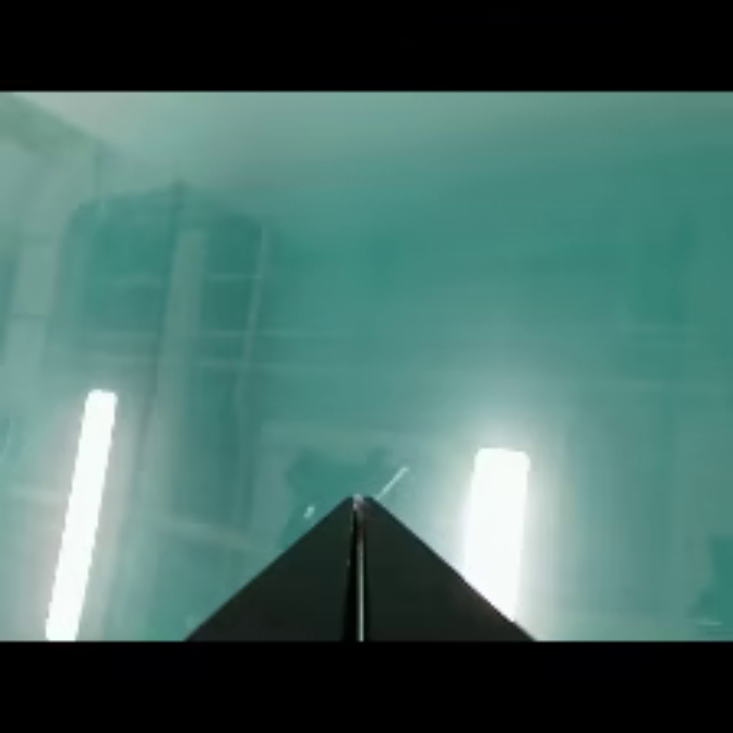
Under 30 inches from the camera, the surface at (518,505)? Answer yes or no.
yes
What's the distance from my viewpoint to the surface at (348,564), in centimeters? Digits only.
12.9
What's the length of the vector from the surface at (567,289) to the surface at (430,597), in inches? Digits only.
13.4
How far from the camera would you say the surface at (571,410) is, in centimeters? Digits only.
41.0
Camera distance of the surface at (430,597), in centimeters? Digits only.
11.8
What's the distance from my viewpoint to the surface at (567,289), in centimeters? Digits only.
42.1
